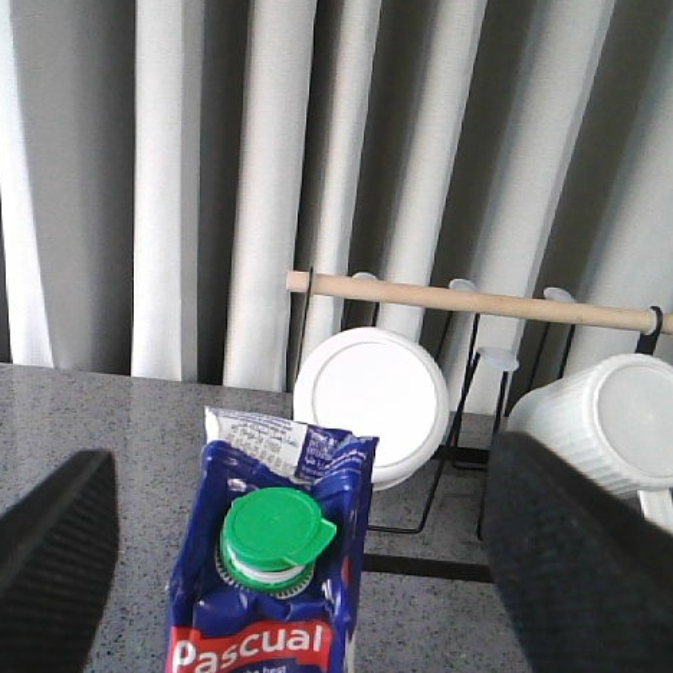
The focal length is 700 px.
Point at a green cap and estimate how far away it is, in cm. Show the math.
Pixel: (275, 531)
Endpoints: (243, 585), (300, 492)
Apparent span = √((300 - 243)² + (585 - 492)²) = 109 px
Physical span ≈ 3.3 cm
Depth = focal length · physical span / apparent span = 700 · 3.3 / 109 = 21.2 cm
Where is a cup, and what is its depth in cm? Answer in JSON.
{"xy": [626, 419], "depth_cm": 38.8}
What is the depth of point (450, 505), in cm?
52.8
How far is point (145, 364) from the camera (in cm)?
64.4
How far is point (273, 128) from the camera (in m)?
0.535
